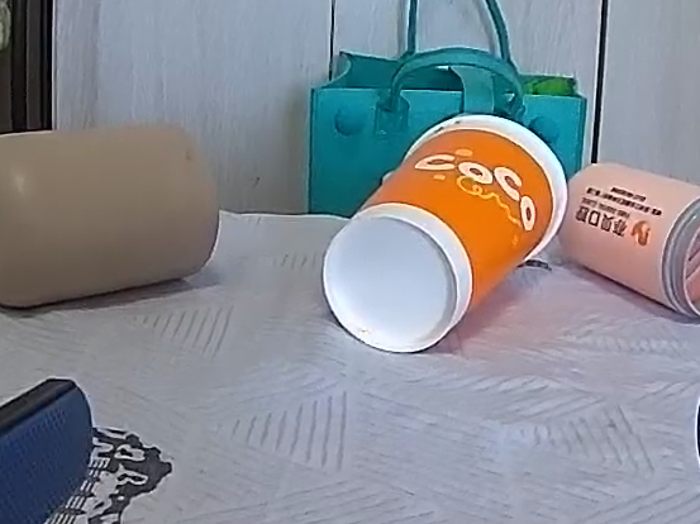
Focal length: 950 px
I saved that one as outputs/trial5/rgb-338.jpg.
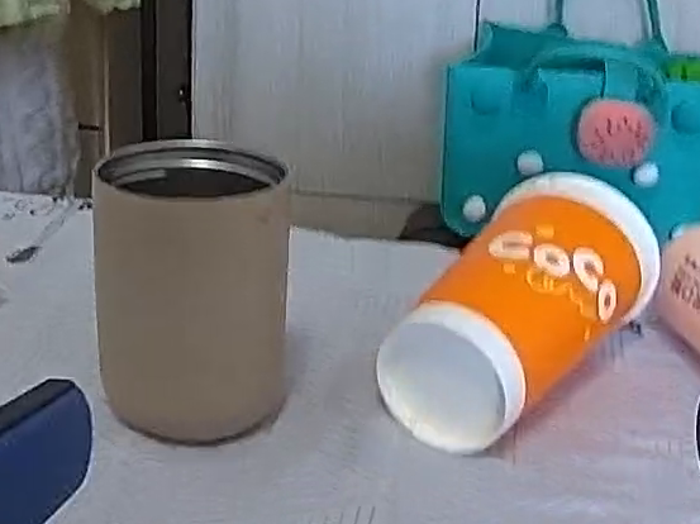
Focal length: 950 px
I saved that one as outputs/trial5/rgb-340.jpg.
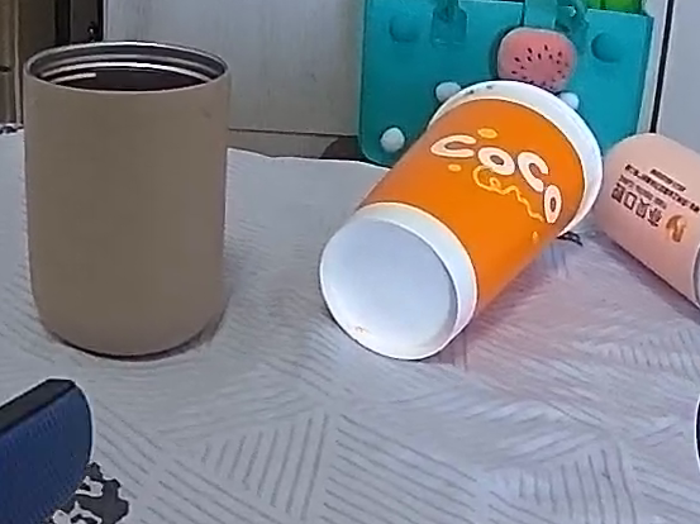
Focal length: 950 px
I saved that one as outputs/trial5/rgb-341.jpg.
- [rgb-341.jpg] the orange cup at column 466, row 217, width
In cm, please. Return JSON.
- {"answer_cm": 6.6}
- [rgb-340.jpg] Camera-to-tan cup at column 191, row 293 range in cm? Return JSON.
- {"answer_cm": 32.4}
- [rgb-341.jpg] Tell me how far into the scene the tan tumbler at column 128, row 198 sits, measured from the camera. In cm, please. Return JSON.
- {"answer_cm": 30.5}
